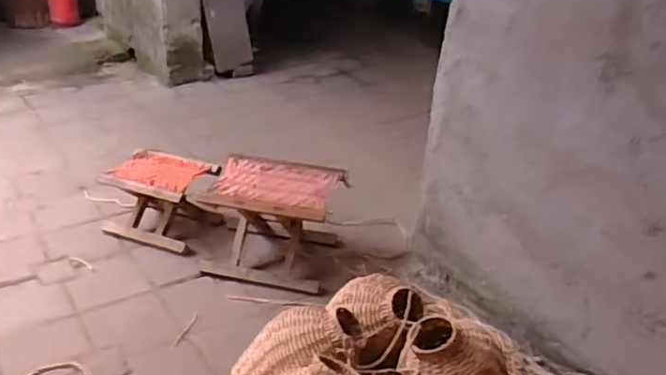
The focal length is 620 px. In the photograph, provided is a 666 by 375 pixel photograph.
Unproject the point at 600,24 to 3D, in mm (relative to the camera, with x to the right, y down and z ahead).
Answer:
(448, -267, 1199)

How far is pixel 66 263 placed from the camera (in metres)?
1.620

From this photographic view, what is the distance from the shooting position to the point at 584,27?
48.19 inches

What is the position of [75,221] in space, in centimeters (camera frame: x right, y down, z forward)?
(-78.4, 10.4, 180.7)

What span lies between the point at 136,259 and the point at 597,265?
1123mm

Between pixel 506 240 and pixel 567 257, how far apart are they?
0.528 ft

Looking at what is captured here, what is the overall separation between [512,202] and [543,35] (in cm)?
36.8

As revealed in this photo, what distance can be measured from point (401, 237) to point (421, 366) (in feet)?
2.966

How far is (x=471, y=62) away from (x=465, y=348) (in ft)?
2.071

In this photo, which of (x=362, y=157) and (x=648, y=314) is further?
(x=362, y=157)

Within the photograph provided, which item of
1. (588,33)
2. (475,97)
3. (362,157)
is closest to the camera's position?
(588,33)

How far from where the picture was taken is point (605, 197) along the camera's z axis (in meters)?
1.265

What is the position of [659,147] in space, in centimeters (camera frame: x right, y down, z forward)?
(54.1, -5.6, 116.3)

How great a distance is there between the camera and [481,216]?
156.2cm

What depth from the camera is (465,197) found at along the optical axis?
1.601 metres

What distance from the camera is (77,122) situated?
2.641 m

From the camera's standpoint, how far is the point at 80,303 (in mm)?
1485

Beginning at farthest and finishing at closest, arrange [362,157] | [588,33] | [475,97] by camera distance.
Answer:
[362,157], [475,97], [588,33]

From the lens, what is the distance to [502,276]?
1.522 m

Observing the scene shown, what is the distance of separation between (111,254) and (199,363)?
0.531 m

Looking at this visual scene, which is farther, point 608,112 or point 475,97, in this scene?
point 475,97

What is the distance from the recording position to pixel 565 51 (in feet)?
4.150
